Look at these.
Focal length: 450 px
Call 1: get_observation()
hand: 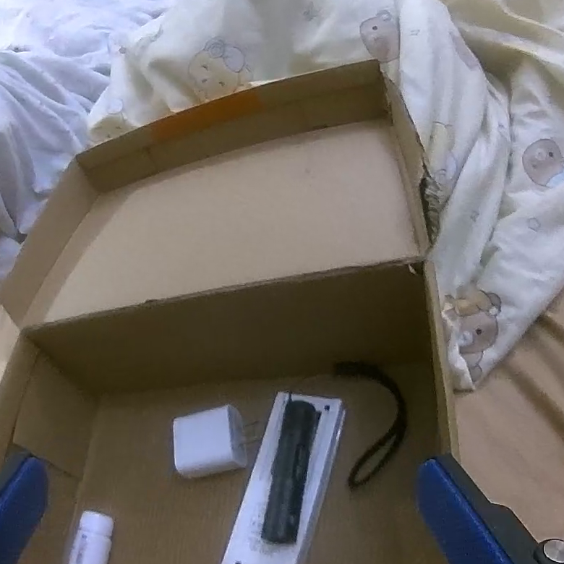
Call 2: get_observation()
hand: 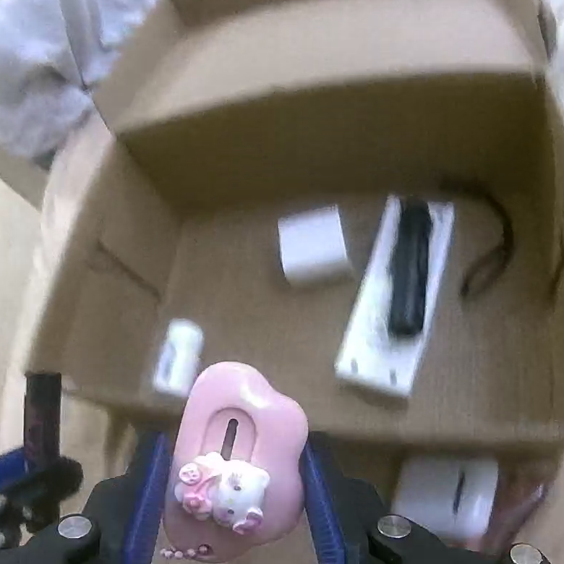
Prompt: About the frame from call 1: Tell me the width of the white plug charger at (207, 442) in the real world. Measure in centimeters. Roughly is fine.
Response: 5 centimeters, roughly.

